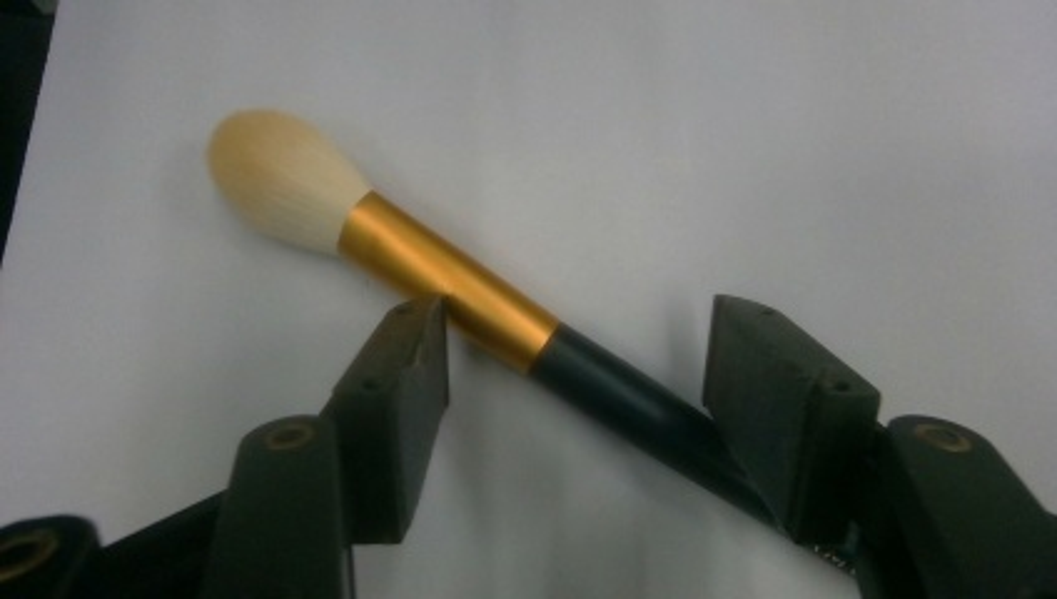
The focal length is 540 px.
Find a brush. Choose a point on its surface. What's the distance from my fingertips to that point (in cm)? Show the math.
Where the fingertips would meet: at (570, 331), depth ≈ 11.2 cm
Brush: at (297, 193), depth ≈ 10.5 cm
Ahead = object depth − fingertip depth = 10.5 − 11.2 = -0.7 cm
Right of the fingertips ≈ -5.3 cm
Down from the fingertips ≈ -2.7 cm
Straight-line distance = √(ahead² + right² + down²) = √((-0.7)² + (-5.3)² + (-2.7)²) = 6.0 cm
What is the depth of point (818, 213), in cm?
12.3
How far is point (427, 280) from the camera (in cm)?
10.6
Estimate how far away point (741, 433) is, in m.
0.08
